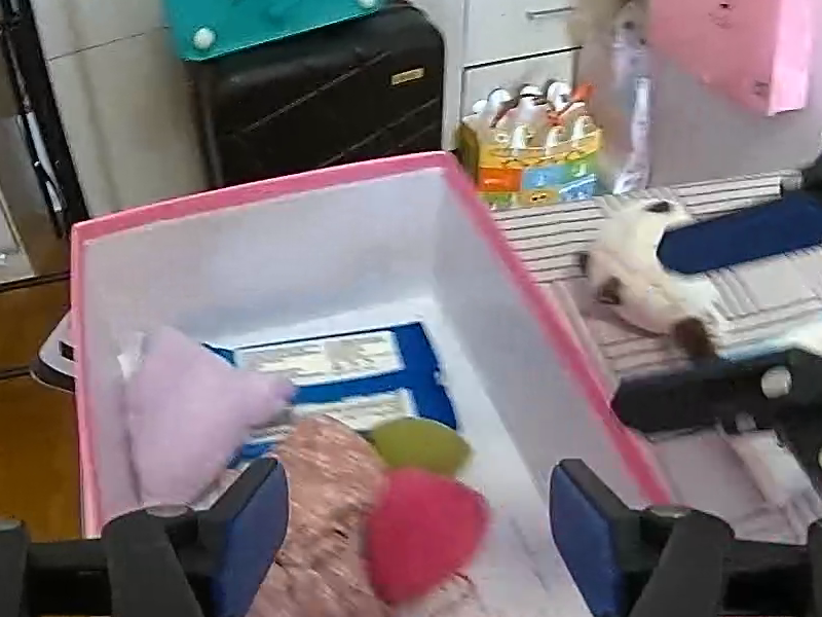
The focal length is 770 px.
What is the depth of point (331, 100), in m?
0.969
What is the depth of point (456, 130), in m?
1.383
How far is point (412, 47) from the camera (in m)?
0.979
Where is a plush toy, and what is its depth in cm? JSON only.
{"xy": [672, 305], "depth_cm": 41.9}
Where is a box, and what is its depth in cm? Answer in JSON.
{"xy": [381, 240], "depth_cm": 41.8}
